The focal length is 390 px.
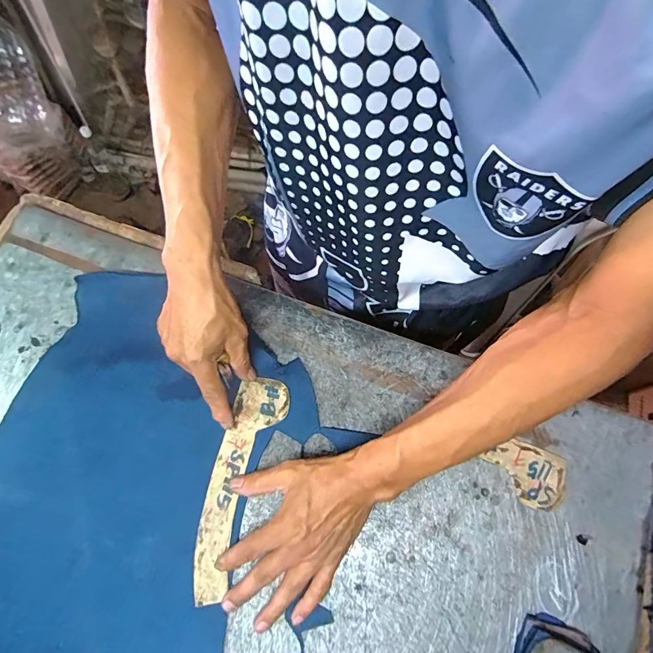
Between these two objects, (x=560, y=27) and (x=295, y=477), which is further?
(x=295, y=477)

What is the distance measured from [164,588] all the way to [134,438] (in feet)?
0.470

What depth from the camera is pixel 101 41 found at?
151.2cm

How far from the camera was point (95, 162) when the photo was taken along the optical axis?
146.1 cm

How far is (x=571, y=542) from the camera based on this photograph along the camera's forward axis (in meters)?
0.370

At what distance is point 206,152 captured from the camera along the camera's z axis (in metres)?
0.340

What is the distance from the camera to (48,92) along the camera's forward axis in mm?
1394

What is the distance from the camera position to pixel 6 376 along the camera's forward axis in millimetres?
416

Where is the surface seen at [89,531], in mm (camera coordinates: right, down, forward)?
(-225, 195, 367)

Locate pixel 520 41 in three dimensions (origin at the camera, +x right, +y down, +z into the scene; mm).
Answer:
(80, -118, 159)

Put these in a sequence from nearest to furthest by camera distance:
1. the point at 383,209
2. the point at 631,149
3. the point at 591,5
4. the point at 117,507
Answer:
the point at 591,5 → the point at 631,149 → the point at 383,209 → the point at 117,507

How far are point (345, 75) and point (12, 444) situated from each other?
1.496 ft

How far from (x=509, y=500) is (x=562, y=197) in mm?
303

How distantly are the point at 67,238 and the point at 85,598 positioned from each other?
1.242 feet

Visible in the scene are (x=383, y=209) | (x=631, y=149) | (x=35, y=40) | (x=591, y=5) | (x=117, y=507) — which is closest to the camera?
(x=591, y=5)

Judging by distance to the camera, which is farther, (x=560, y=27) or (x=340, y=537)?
(x=340, y=537)

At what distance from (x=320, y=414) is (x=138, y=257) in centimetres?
28.2

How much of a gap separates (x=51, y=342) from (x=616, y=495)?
61.0cm

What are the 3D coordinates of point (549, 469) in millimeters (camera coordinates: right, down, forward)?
(225, 144, 389)

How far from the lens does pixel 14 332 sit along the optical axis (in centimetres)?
42.8

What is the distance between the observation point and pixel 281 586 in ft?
1.141

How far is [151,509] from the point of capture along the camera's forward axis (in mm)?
381

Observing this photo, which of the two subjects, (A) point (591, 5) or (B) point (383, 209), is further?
(B) point (383, 209)
